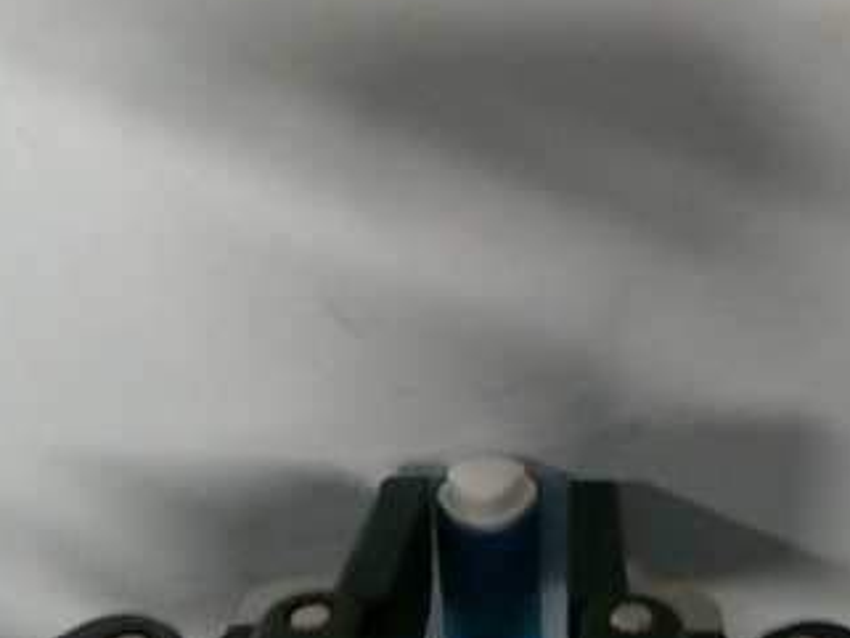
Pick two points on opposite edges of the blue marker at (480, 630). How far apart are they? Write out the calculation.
True span ≈ 1.5 cm
Edge pixels: (445, 631), (541, 629)
Span in the image = √((541 − 445)² + (631 − 629)²) = 96 px
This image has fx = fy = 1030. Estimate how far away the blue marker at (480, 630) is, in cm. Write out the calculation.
Depth = focal length × true span / span in the image = 1030 × 1.5 / 96 = 16.1 cm
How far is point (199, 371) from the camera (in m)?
0.162
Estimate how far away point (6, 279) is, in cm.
16.0
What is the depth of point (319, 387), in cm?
16.2
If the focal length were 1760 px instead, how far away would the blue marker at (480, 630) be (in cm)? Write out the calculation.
Depth = focal length × true span / span in the image = 1760 × 1.5 / 96 = 27.5 cm
